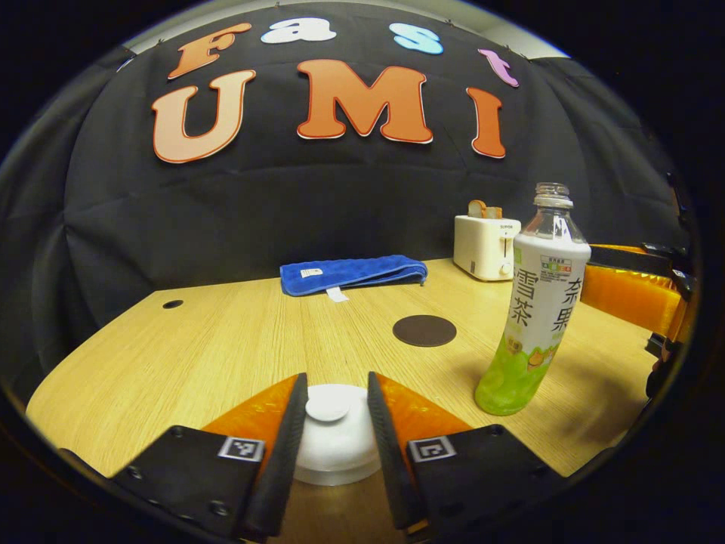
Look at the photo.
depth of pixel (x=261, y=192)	534 millimetres
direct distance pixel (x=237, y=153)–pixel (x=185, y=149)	151 millimetres
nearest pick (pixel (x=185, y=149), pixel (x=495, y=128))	Pixel (x=185, y=149)
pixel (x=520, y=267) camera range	147 millimetres
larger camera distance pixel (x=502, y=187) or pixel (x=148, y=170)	Pixel (x=502, y=187)
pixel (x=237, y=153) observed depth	475 millimetres
